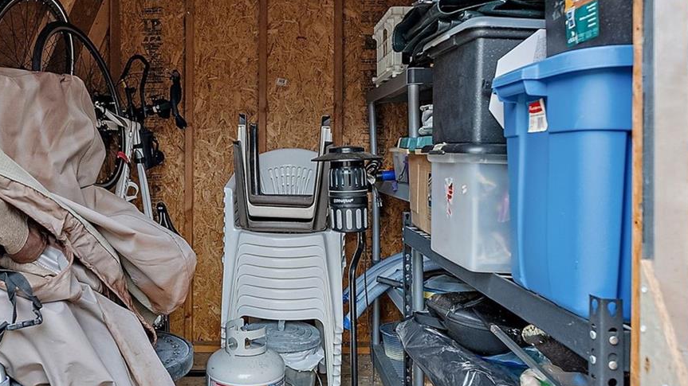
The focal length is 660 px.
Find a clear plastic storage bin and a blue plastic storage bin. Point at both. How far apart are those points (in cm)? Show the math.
Clear plastic storage bin: pixel (471, 208), depth ≈ 141.0 cm
Blue plastic storage bin: pixel (571, 176), depth ≈ 109.5 cm
Gap in the image plane ≈ 10.8 cm
Depth gap = 141.0 − 109.5 = 31.5 cm
Straight-line distance = √(gap in the image plane² + depth gap²) = √(10.8² + 31.5²) = 33.3 cm
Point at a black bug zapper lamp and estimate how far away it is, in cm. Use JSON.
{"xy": [354, 218], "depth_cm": 212.5}
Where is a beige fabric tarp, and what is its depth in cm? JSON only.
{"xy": [68, 219], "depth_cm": 165.1}
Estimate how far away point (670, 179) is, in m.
0.904
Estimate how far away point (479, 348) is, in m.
1.678
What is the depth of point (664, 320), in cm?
89.3
